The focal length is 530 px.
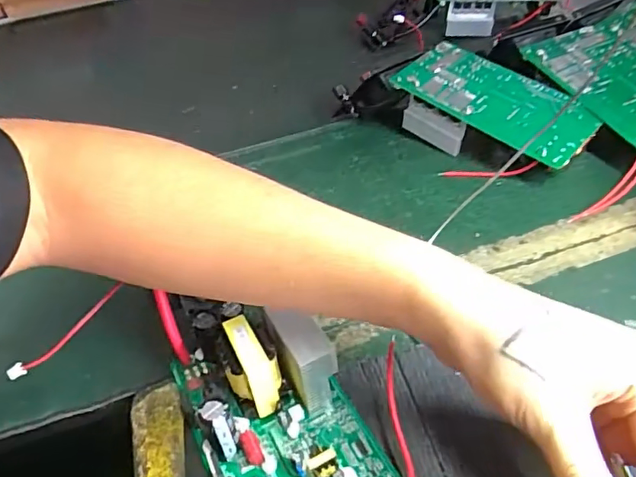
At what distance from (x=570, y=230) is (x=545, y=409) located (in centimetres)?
25.9

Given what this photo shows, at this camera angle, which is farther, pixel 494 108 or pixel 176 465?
pixel 494 108

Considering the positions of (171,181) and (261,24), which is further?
(261,24)

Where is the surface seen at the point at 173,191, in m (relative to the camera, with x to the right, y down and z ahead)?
(-0.073, -0.024, 0.269)

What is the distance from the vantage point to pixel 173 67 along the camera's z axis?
127.3cm

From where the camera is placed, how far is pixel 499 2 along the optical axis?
2.452ft

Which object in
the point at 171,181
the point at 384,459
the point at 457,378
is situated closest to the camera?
the point at 171,181

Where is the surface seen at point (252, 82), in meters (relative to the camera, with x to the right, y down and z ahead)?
(-0.159, -0.380, 1.298)

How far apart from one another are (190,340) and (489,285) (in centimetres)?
23.7

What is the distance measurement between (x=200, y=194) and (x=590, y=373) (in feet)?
0.65

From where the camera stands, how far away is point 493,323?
0.763 feet

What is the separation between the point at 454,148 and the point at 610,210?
0.508 feet

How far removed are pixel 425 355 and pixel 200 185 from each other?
193 millimetres

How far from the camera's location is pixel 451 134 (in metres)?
0.53

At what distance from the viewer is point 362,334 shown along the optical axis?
0.39 metres

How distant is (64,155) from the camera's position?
0.871ft

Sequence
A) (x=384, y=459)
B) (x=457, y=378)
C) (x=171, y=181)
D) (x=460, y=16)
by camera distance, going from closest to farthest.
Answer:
(x=171, y=181), (x=384, y=459), (x=457, y=378), (x=460, y=16)

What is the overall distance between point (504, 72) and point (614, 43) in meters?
0.12

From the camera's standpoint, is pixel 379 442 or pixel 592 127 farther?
pixel 592 127

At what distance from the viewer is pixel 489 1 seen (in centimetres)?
74.0

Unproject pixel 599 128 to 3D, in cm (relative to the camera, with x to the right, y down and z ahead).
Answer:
(25.9, -10.1, 49.0)

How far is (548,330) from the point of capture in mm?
234

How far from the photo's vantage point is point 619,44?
1.779 ft
